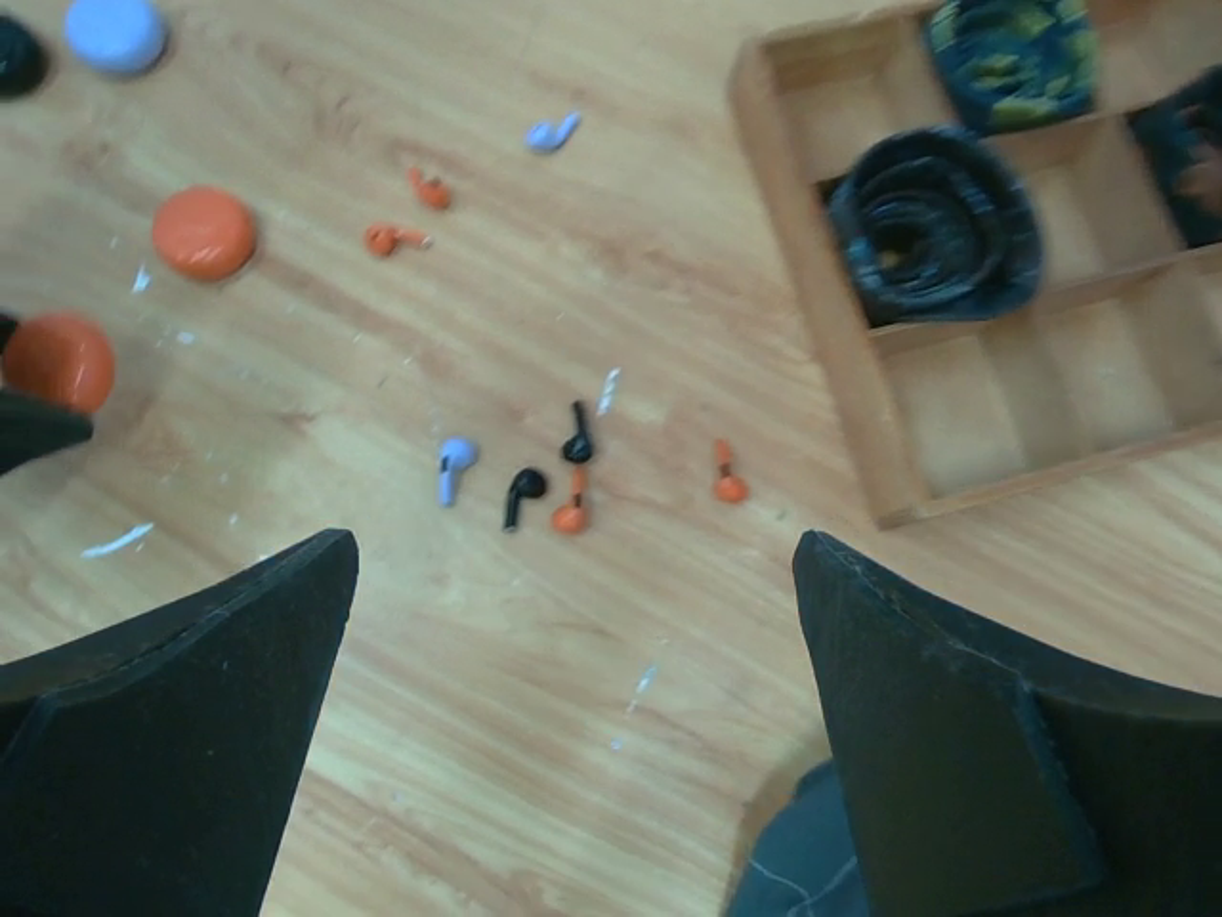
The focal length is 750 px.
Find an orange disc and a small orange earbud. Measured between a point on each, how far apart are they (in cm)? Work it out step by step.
Orange disc: at (201, 228), depth ≈ 37.5 cm
Small orange earbud: at (732, 488), depth ≈ 36.4 cm
Difference in the image plane ≈ 29.8 cm
Depth difference = 37.5 − 36.4 = 1.1 cm
Distance = √(difference in the image plane² + depth difference²) = √(29.8² + 1.1²) = 29.8 cm
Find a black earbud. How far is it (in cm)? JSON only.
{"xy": [527, 486], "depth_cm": 36.1}
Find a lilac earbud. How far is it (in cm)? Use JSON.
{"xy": [461, 453], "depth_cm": 36.3}
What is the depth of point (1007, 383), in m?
0.380
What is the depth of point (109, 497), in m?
0.361
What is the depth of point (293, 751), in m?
0.121
